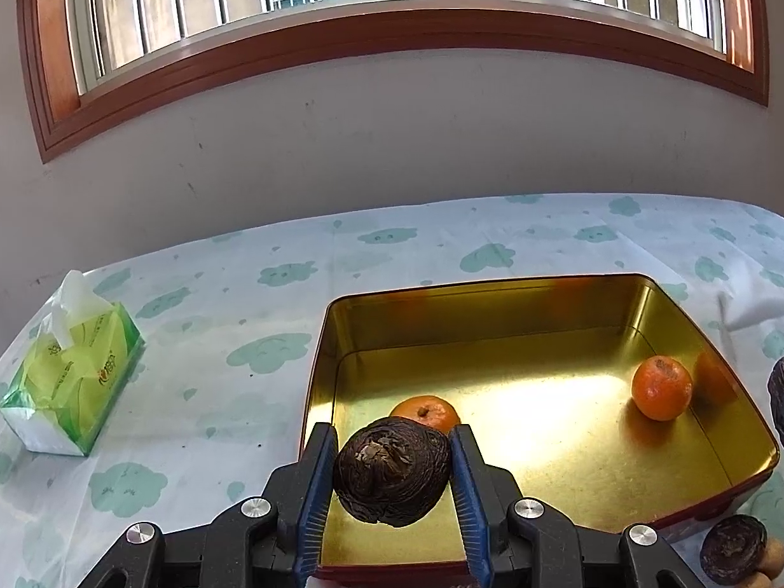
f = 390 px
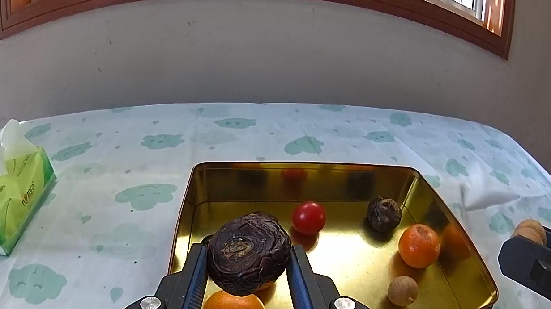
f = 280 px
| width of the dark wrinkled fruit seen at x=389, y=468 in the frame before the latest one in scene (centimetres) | 3.3 |
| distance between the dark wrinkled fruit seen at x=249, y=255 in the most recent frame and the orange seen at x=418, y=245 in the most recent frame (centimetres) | 17.4 |
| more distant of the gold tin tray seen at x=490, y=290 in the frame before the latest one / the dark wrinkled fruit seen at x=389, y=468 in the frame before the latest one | gold tin tray |
